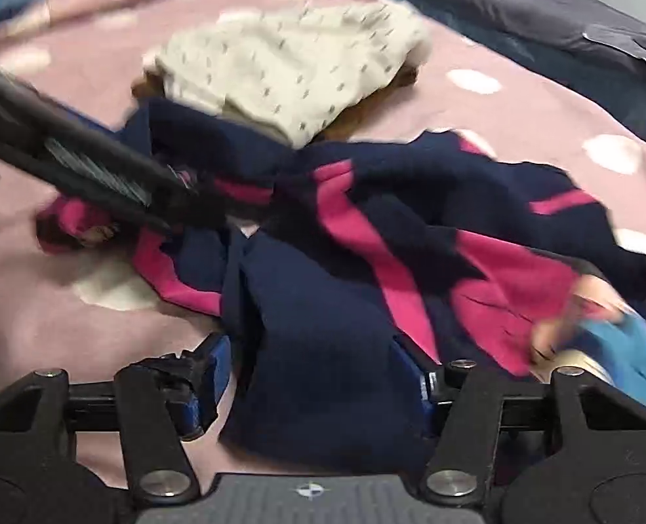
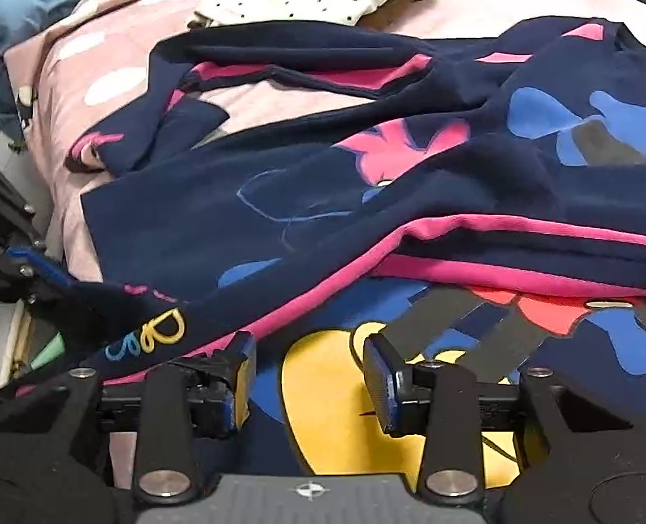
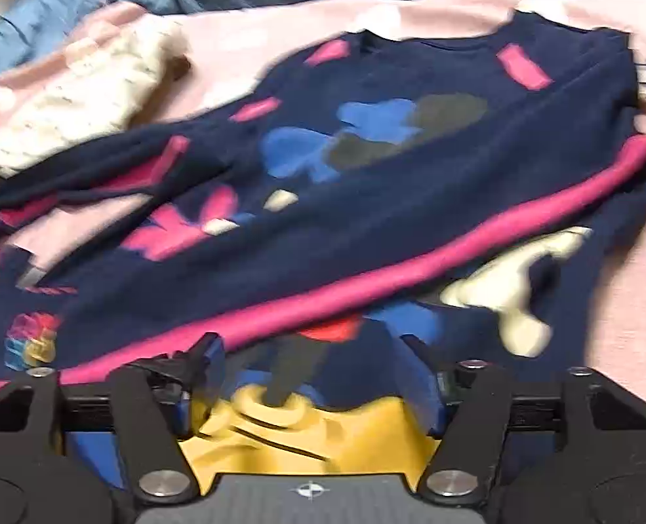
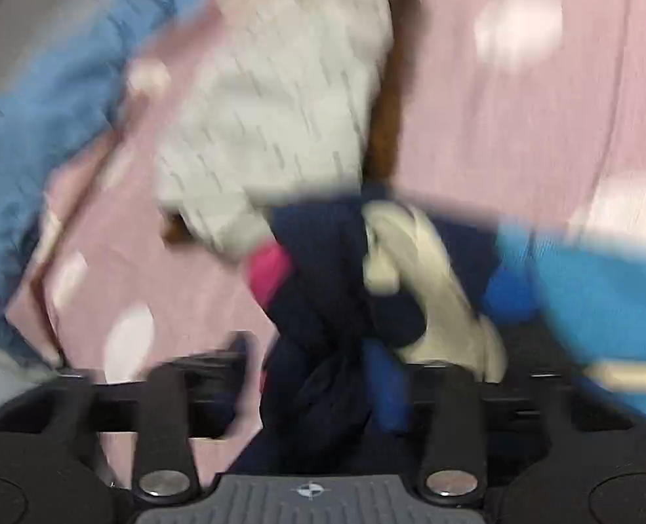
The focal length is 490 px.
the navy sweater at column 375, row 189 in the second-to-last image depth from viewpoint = 279 millimeters
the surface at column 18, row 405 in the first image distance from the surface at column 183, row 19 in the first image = 668 millimeters
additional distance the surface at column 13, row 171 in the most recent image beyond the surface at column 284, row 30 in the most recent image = 263 millimeters
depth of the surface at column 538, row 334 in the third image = 170 millimeters
